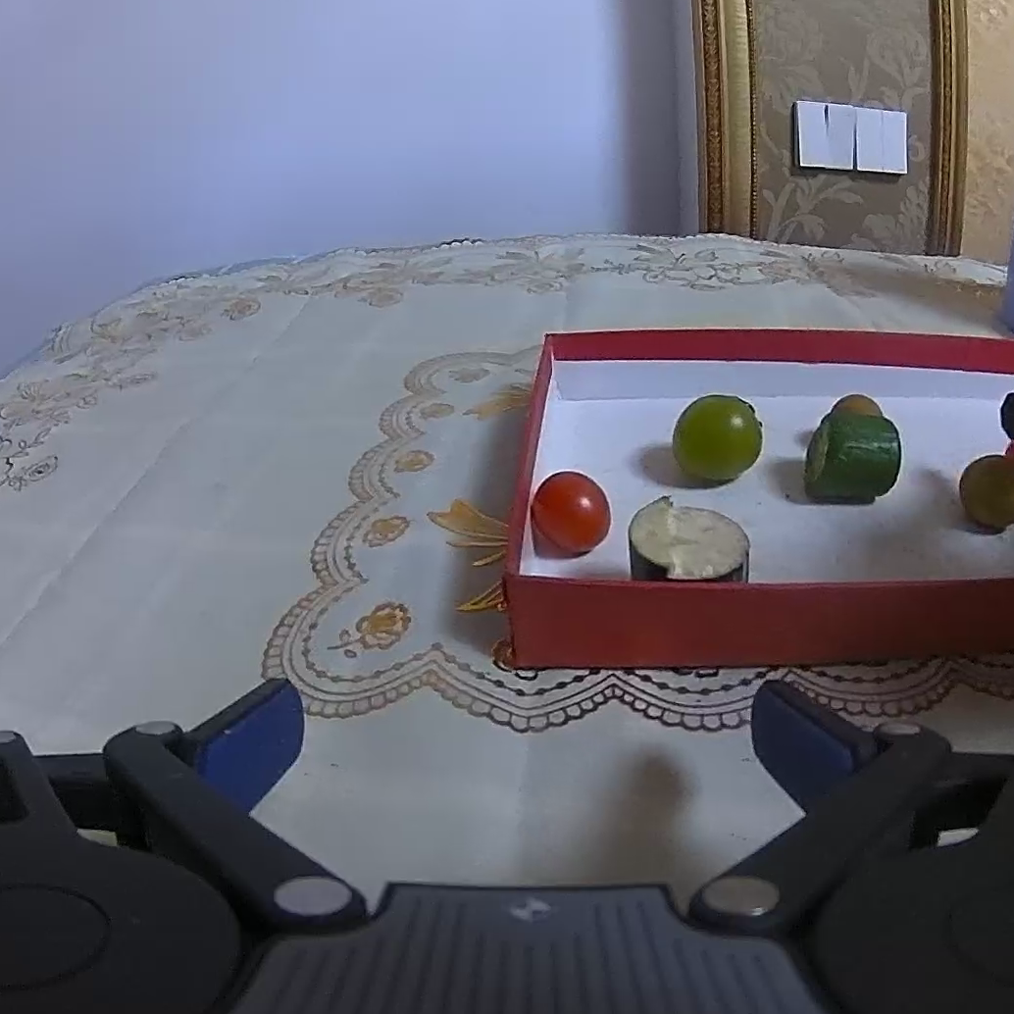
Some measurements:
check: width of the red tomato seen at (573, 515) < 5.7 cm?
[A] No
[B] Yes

B

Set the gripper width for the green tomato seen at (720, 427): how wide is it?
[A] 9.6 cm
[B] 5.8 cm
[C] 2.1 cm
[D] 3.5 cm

D

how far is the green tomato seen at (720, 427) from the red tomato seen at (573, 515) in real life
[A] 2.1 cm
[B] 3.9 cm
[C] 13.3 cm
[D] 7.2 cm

D

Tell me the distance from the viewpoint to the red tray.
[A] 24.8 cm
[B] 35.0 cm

B

